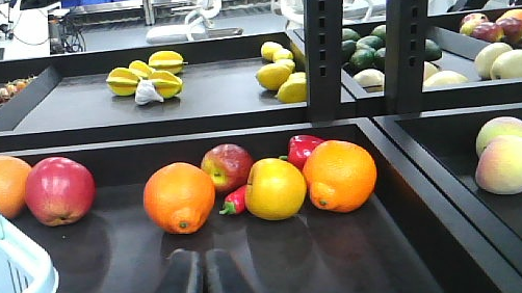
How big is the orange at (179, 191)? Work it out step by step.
Physical span ≈ 9.2 cm
Edge pixels: (179, 162), (179, 233)
Apparent span = 233 - 162 = 71 px
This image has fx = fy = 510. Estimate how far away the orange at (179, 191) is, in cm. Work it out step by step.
Depth = focal length · physical span / apparent span = 510 · 9.2 / 71 = 66.1 cm
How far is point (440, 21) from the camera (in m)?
1.429
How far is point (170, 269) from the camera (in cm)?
10.4
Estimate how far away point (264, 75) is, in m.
1.182
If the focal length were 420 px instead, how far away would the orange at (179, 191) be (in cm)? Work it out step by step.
Depth = focal length · physical span / apparent span = 420 · 9.2 / 71 = 54.4 cm
